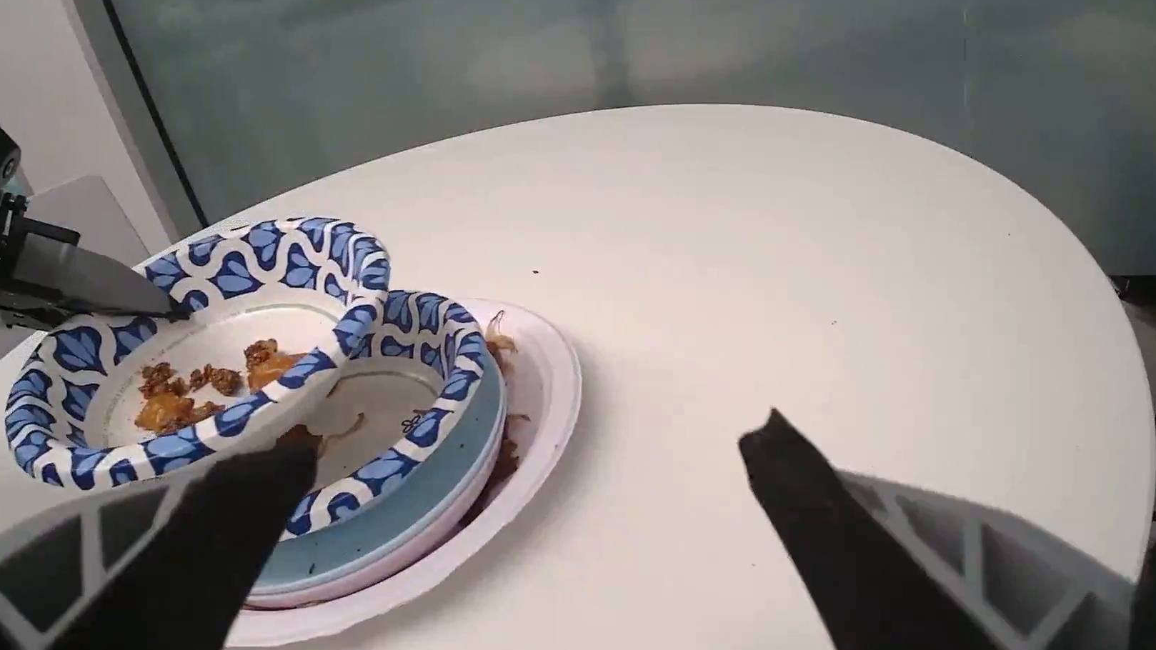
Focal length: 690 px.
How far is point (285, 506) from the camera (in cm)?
10.2
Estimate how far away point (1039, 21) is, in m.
0.682
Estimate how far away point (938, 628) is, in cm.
6.4
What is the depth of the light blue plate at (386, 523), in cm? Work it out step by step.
Real size ≈ 12.0 cm
Edge pixels: (296, 586), (504, 397)
Apparent size = √((504 − 296)² + (586 − 397)²) = 281 px
Depth = focal length × real size / apparent size = 690 × 12.0 / 281 = 29.5 cm
